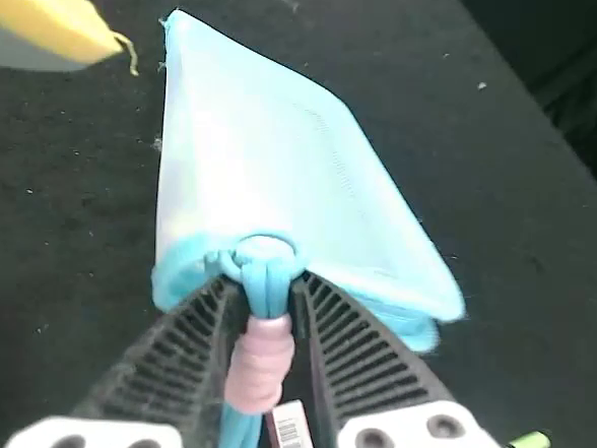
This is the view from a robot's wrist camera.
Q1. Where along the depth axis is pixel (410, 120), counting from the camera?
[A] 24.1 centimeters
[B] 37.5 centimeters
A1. B

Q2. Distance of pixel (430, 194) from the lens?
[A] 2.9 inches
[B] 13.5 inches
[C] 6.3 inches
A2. B

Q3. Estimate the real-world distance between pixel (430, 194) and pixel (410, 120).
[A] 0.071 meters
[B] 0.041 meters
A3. A

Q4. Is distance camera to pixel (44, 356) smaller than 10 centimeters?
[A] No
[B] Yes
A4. A

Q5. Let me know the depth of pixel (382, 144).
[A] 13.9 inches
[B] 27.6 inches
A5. A

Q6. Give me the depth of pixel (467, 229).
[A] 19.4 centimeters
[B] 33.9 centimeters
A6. B

